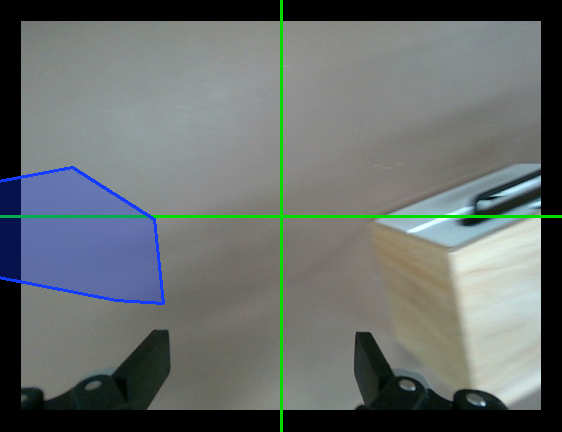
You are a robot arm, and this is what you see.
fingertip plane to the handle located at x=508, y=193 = 29 cm.
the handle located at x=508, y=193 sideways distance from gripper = 33 cm to the right.
